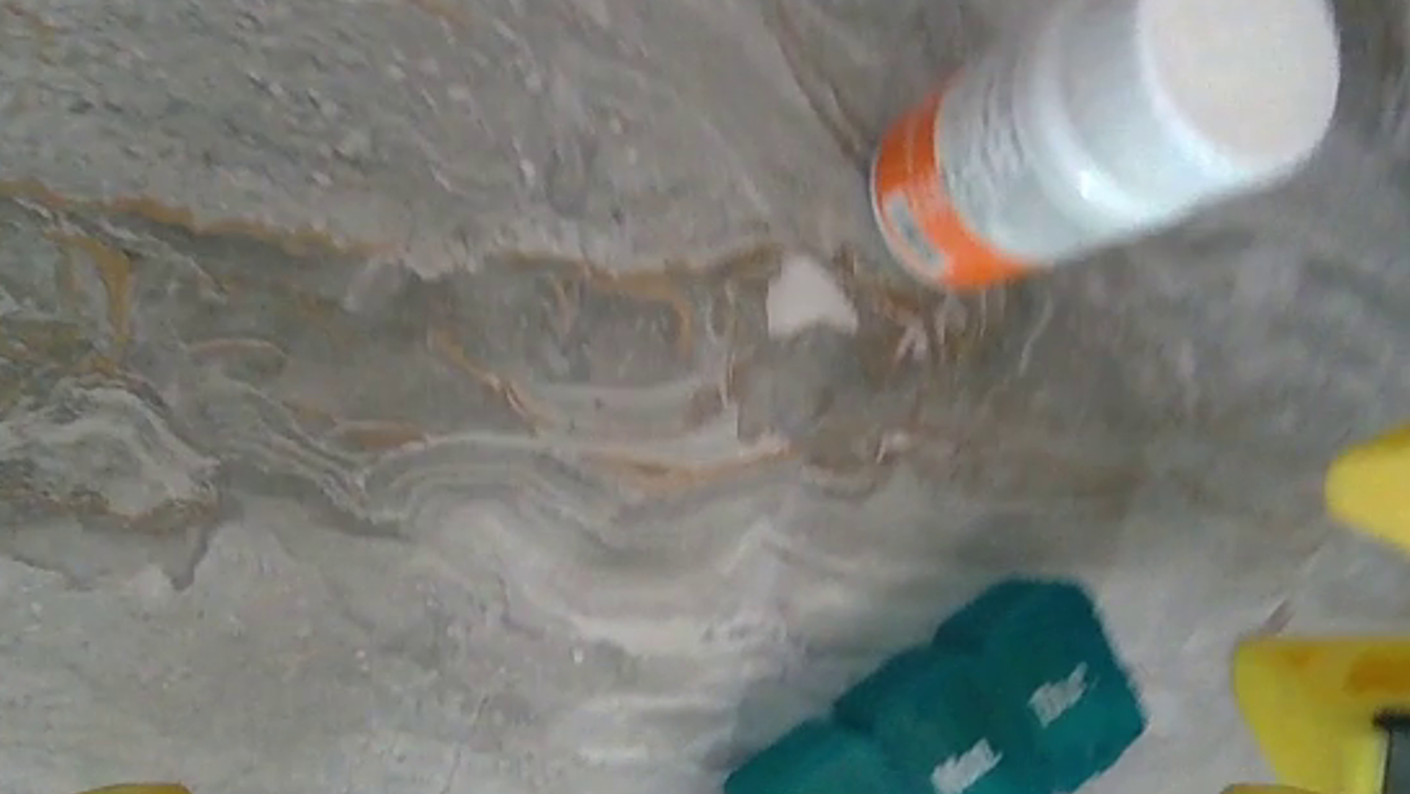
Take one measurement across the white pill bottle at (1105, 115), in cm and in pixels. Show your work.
Real size ≈ 4.1 cm
Edge pixels: (1040, 22), (1178, 219)
Apparent size = √((1178 - 1040)² + (219 - 22)²) = 241 px
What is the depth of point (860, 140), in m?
0.227
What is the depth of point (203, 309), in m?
0.182
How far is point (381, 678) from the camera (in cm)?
18.8
